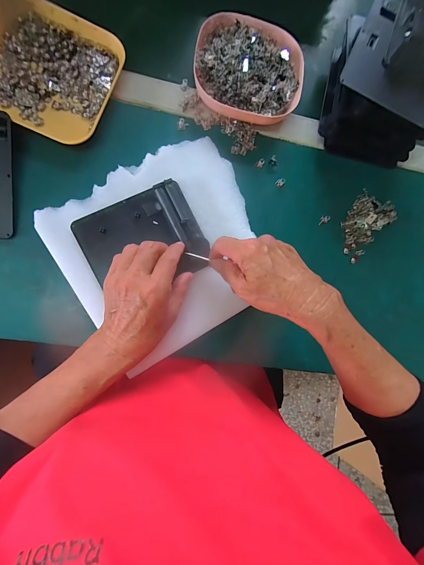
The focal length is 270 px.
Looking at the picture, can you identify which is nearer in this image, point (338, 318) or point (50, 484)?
point (50, 484)

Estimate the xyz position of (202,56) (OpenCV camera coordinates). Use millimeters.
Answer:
(-13, -267, 339)

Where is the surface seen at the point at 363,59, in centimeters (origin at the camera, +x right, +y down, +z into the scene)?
(16.5, -24.3, 31.9)

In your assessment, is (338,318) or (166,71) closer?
(338,318)

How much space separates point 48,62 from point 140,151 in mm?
143

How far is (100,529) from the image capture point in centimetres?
15.1

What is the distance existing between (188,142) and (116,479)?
13.88 inches

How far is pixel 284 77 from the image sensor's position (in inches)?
14.34

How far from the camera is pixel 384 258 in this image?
0.39 m

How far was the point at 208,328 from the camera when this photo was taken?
320 mm

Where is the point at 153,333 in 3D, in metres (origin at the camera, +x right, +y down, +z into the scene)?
(-0.059, 0.052, 0.264)

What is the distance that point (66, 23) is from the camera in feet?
1.08

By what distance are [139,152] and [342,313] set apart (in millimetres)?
292

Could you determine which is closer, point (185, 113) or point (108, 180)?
point (108, 180)

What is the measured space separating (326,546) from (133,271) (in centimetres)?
24.9

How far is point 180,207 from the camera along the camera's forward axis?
0.32m

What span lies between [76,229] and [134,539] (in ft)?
0.93

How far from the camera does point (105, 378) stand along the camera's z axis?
252mm

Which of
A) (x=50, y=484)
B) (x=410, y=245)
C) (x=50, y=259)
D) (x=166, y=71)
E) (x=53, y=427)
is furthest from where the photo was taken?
(x=410, y=245)

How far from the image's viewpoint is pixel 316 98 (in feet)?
1.36

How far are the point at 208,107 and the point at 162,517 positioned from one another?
16.38 inches

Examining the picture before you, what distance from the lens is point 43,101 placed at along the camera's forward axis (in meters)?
0.32

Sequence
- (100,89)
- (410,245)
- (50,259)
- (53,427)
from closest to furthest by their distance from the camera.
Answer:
(53,427), (50,259), (100,89), (410,245)
